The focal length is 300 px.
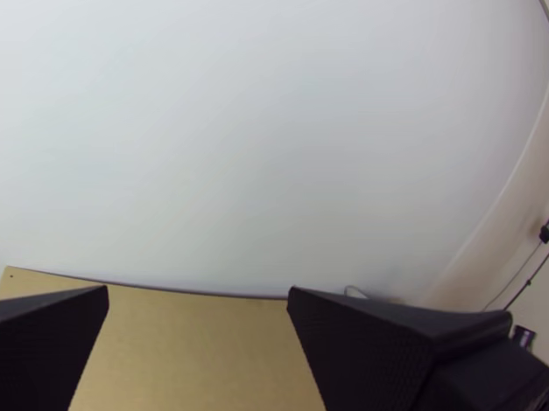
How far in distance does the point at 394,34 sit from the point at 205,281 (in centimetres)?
65.0

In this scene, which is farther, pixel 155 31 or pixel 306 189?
pixel 306 189

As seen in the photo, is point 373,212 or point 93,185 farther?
point 373,212

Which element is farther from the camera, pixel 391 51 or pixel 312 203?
pixel 312 203

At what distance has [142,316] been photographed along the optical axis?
1.783 feet

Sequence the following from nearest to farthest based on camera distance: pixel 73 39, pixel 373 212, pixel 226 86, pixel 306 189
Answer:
pixel 73 39, pixel 226 86, pixel 306 189, pixel 373 212

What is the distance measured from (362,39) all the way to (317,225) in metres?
0.397

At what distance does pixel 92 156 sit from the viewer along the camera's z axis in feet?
1.351

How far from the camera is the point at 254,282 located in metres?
0.723

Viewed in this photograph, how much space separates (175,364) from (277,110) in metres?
0.492

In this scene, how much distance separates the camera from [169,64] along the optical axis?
0.375 metres

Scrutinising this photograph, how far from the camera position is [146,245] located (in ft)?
1.808

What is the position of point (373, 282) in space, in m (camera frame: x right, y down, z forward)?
(0.329, 0.238, 0.925)

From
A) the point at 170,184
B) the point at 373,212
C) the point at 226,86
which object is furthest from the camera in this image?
the point at 373,212

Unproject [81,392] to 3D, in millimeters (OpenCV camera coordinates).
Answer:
(-301, 320, 357)

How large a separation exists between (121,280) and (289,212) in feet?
1.282

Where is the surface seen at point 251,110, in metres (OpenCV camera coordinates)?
(-0.031, -0.150, 0.463)

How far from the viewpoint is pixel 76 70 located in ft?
1.072

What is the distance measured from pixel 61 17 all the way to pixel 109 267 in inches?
19.28

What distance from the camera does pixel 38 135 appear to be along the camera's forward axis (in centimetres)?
35.4

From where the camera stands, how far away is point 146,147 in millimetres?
437

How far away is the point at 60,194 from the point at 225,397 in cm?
48.2

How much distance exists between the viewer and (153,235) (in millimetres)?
544
